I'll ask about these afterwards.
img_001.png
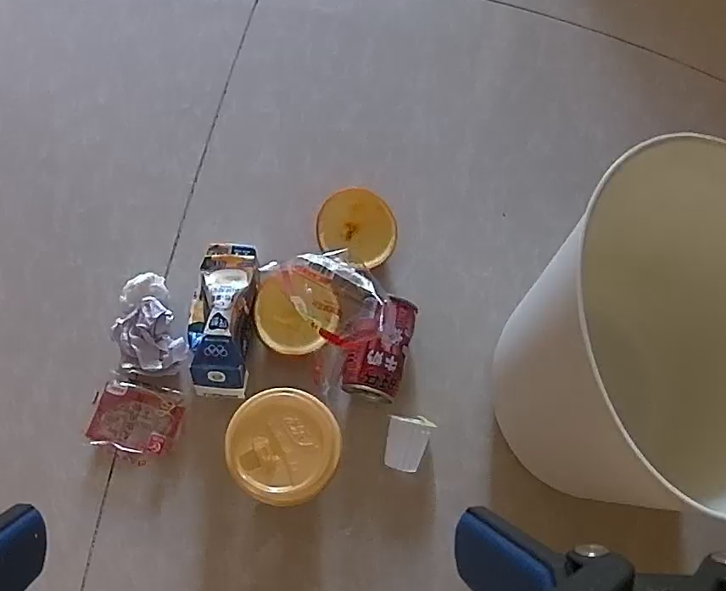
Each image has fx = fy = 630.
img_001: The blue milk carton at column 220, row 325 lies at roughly 48.5 cm from the camera.
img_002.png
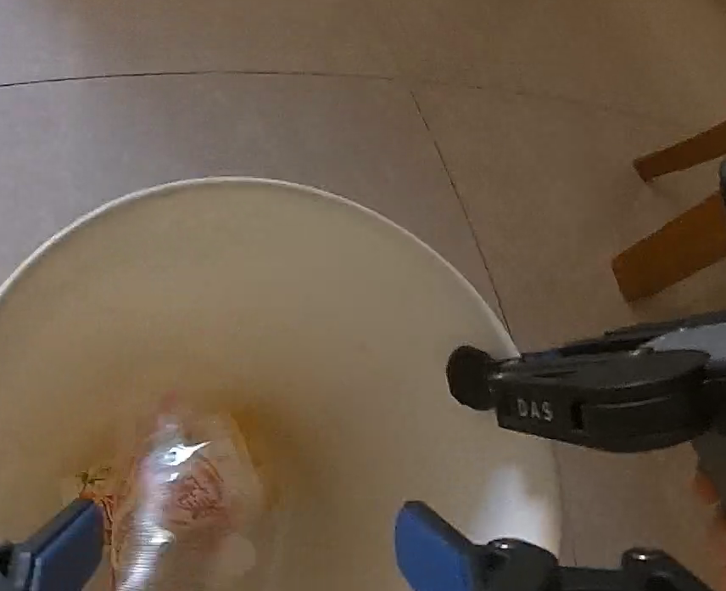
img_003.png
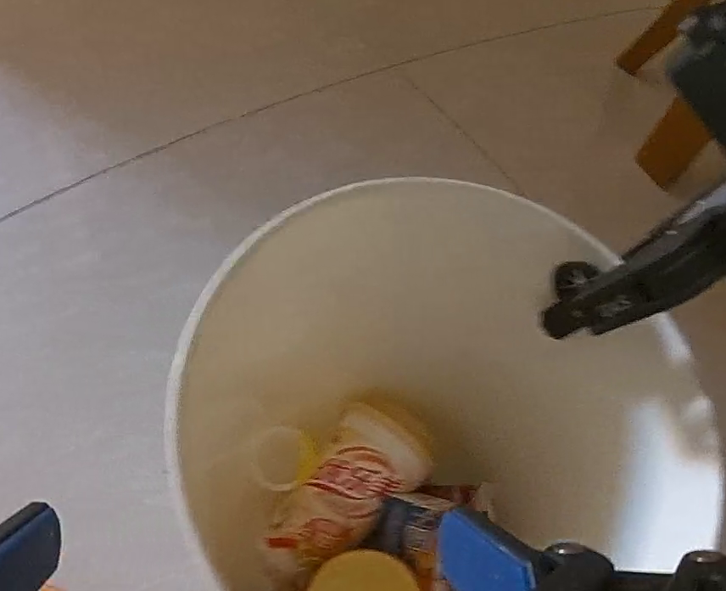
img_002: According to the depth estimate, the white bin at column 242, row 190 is 25.5 cm from the camera.
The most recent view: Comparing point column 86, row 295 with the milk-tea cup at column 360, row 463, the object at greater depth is point column 86, row 295.
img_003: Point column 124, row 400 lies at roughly 48.3 cm from the camera.
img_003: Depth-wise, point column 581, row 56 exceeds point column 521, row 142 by 16.0 cm.
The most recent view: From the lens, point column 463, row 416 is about 42.4 cm away.
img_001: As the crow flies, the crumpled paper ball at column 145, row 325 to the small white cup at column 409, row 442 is 25.6 cm.
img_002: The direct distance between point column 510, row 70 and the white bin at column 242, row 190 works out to 73.8 cm.
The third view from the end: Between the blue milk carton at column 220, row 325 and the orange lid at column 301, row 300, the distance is 7.6 cm.
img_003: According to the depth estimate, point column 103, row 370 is 49.3 cm from the camera.
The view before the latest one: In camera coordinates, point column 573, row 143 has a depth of 86.5 cm.
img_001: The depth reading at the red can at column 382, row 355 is 52.6 cm.
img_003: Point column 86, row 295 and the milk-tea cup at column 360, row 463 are 29.6 cm apart.
